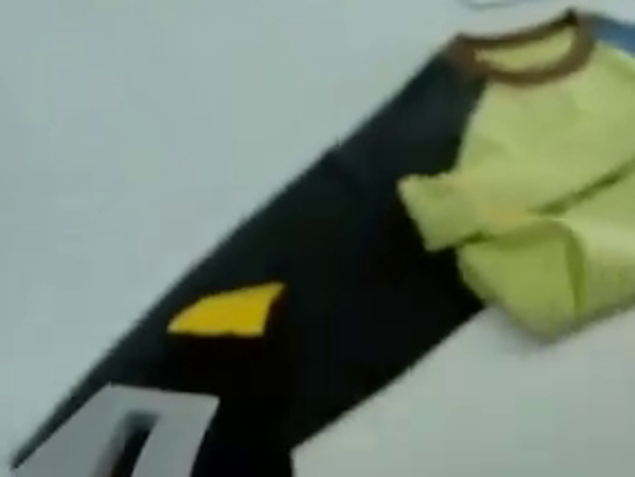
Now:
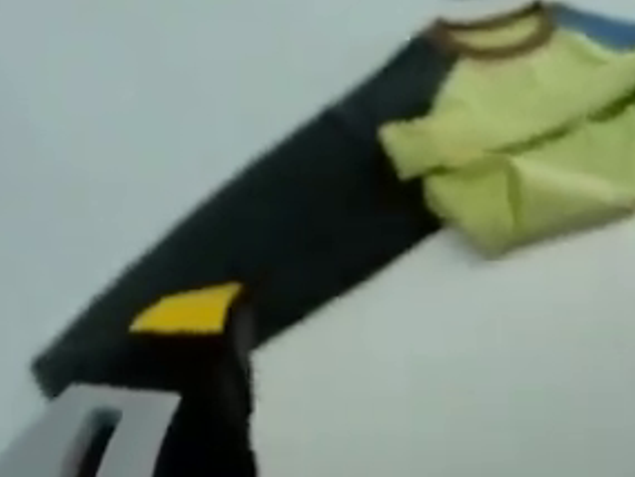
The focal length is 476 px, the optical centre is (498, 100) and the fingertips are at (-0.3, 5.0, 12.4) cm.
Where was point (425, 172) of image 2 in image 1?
[459, 241]
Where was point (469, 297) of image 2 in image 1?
[522, 395]
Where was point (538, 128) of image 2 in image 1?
[589, 175]
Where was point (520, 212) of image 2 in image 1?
[582, 290]
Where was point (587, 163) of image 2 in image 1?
out of view
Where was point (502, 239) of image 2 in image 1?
[560, 322]
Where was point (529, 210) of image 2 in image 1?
[592, 286]
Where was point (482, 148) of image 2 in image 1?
[526, 207]
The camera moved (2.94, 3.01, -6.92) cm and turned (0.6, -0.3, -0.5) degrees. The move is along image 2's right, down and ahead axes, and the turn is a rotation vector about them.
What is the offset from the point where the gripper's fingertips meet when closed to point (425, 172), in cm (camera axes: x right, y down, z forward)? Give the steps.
Same point in image 1: (459, 241)
Lens distortion: small
Corrected for the turn = (459, 241) rotated by (-0.6, 0.3, 0.5) degrees = (460, 246)
Shift in y = 246 - 172 = 74 px
Pixels from centre = 246 - 100 = 146 px
Depth = (focal length * move down - pixels from centre * move ahead) / shift = (476 * 3.01 - 146 * (-6.92)) / 74 = (1432.76 - (-1010.32)) / 74 = 2443.08 / 74 = 33.0 cm
Right of the camera = (x - centre x) * depth / focal length = (425 - 498) * 33.0 / 476 = -5.1 cm
Down from the camera = (y - centre y) * depth / focal length = (172 - 100) * 33.0 / 476 = 5.0 cm
Offset = (right, down, depth) - fingertips = (-5.1, 5.0, 33.0) - (-0.3, 5.0, 12.4) = (-4.8, 0.0, 20.6) cm
Between the fingers? no
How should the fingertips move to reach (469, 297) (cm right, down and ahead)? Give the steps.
Same point in image 1: (522, 395)
Lens distortion: too large to triangulate
Estimated depth: about 27.6 cm
Right of the camera: about -1.8 cm
Down from the camera: about 12.2 cm
Offset = (right, down, depth) - fingertips = (-1.8, 12.2, 27.6) - (-0.3, 5.0, 12.4) = (-1.5, 7.2, 15.2) cm
Between the fingers? no
